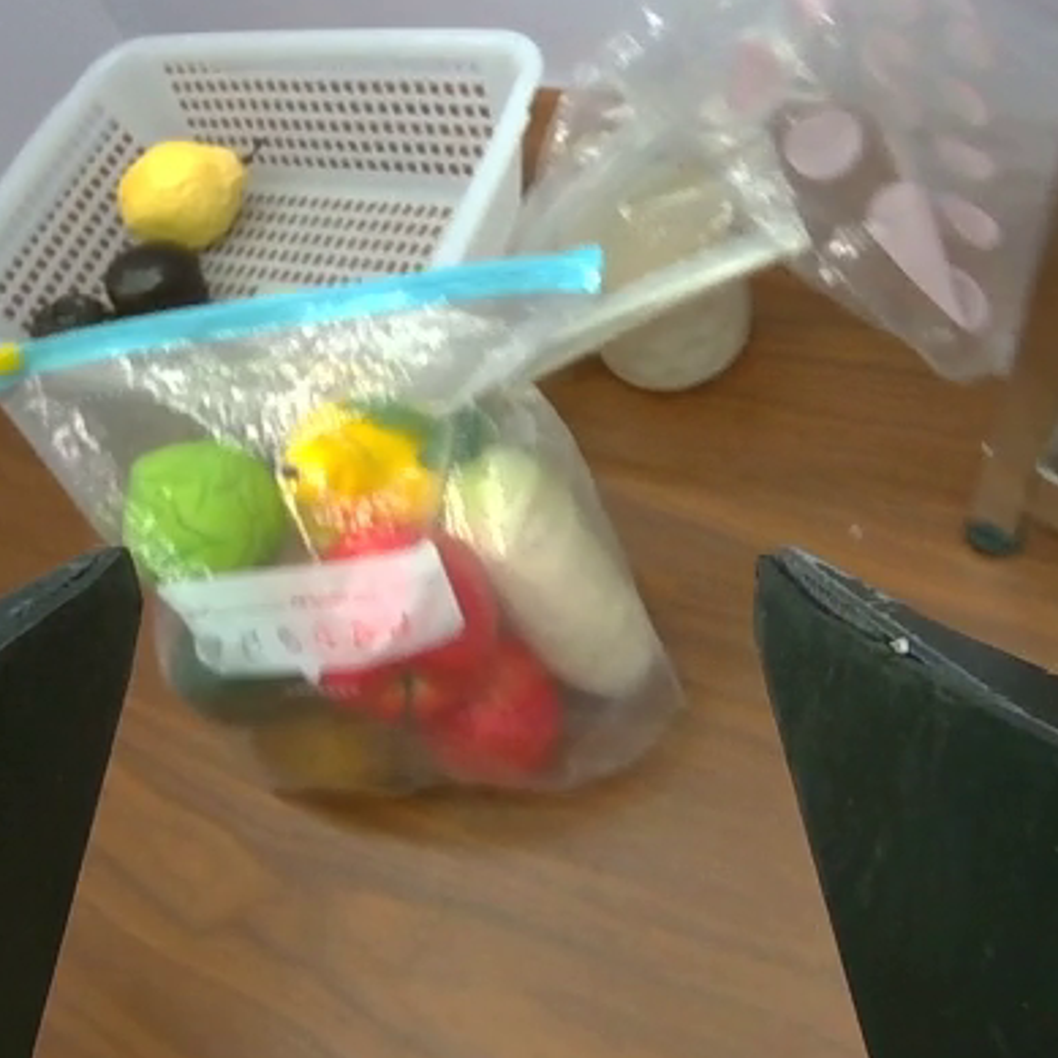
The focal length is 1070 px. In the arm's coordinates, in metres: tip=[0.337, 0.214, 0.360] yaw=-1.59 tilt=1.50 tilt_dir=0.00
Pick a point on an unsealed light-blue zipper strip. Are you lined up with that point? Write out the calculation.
Unsealed light-blue zipper strip: pixel (564, 273)
Spot straight below the gripper: (749, 972)
Error right in the image ~ -0.009 m
Error up in the image ~ 0.196 m
Image right, in the arm's axes = (cos(yaw), sin(yaw)) = (cos(-1.59), sin(-1.59)) = (-0.019, -1.000)
Image up, in the arm's axes = (-sin(yaw), cos(yaw)) = (1.000, -0.019)
Move = error right * image right + error up * image up = -0.009 * (-0.019, -1.000) + 0.196 * (1.000, -0.019) = (0.196, 0.005) m
Target = tip + move = (0.337, 0.214) + (0.196, 0.005) = (0.533, 0.219) m
Distance to move = sqrt(0.196**2 + 0.005**2) = 0.196 m
Lined up (within 0.02 m)? 0.196 >= 0.02, so no
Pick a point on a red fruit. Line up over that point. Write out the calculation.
Red fruit: pixel (496, 738)
Spot straight below the gripper: (749, 972)
Error right in the image ~ -0.080 m
Error up in the image ~ 0.082 m
Image right, in the arm's axes = (cos(yaw), sin(yaw)) = (cos(-1.59), sin(-1.59)) = (-0.019, -1.000)
Image up, in the arm's axes = (-sin(yaw), cos(yaw)) = (1.000, -0.019)
Move = error right * image right + error up * image up = -0.080 * (-0.019, -1.000) + 0.082 * (1.000, -0.019) = (0.084, 0.078) m
Target = tip + move = (0.337, 0.214) + (0.084, 0.078) = (0.421, 0.292) m
Distance to move = sqrt(0.084**2 + 0.078**2) = 0.115 m
Already lined up (within 0.02 m)? 0.115 >= 0.02, so no
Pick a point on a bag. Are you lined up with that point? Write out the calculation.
Bag: pixel (352, 504)
Spot straight below the gripper: (749, 972)
Error right in the image ~ -0.107 m
Error up in the image ~ 0.147 m
Image right, in the arm's axes = (cos(yaw), sin(yaw)) = (cos(-1.59), sin(-1.59)) = (-0.019, -1.000)
Image up, in the arm's axes = (-sin(yaw), cos(yaw)) = (1.000, -0.019)
Move = error right * image right + error up * image up = -0.107 * (-0.019, -1.000) + 0.147 * (1.000, -0.019) = (0.149, 0.104) m
Target = tip + move = (0.337, 0.214) + (0.149, 0.104) = (0.486, 0.318) m
Distance to move = sqrt(0.149**2 + 0.104**2) = 0.182 m
Lined up (within 0.02 m)? 0.182 >= 0.02, so no
